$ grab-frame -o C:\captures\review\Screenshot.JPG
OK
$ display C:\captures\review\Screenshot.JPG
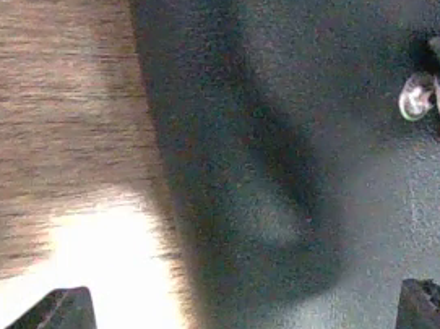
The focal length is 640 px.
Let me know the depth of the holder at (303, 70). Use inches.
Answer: 3.6 inches
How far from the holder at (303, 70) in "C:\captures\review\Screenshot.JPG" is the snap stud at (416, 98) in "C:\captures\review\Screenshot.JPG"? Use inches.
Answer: 0.9 inches
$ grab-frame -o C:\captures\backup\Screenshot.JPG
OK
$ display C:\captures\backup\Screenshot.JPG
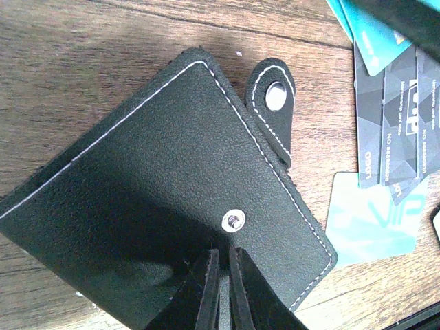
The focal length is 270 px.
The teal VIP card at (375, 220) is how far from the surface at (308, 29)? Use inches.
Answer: 4.5 inches
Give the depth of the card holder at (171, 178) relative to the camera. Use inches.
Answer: 3.1 inches
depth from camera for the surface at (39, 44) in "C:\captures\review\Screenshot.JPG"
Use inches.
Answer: 3.8 inches
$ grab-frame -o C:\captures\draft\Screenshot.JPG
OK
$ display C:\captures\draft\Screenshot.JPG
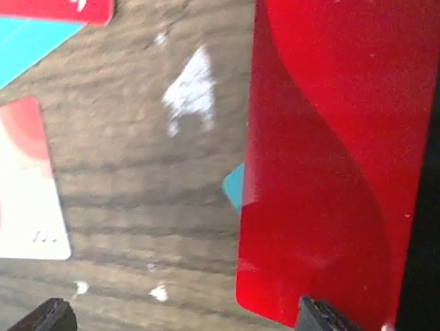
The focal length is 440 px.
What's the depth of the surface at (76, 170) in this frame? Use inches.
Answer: 5.2 inches
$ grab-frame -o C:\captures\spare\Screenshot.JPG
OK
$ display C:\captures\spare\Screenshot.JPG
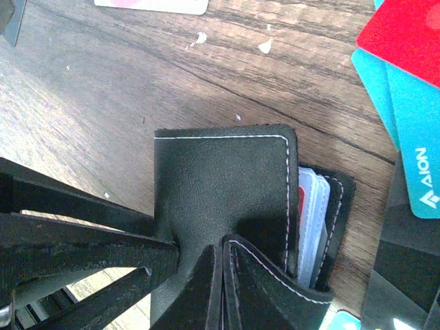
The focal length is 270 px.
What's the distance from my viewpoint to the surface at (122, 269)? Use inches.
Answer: 6.7 inches
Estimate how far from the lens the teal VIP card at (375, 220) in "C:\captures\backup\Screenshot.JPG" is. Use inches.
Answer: 6.2 inches
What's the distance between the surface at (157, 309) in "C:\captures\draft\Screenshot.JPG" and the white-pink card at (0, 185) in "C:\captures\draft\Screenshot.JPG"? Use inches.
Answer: 3.0 inches
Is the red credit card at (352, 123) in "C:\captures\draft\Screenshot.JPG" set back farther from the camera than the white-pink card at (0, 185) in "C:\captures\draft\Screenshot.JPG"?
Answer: no
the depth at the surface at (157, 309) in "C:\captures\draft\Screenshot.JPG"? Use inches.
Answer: 5.0 inches
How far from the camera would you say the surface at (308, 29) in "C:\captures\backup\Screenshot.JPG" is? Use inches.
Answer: 4.6 inches
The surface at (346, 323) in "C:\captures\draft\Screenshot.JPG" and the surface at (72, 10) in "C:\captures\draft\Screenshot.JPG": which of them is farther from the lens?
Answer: the surface at (72, 10) in "C:\captures\draft\Screenshot.JPG"
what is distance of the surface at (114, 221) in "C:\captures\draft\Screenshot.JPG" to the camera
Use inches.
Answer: 5.1 inches
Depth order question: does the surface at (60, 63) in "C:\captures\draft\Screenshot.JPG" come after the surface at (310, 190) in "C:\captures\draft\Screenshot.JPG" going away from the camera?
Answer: yes
